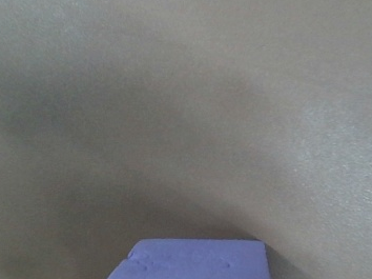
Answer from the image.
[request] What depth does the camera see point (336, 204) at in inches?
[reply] 7.1 inches, roughly.
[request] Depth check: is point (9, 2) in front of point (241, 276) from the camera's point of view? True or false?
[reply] false
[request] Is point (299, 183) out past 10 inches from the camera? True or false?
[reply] false
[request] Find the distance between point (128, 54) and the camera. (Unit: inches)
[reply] It's about 7.4 inches away.
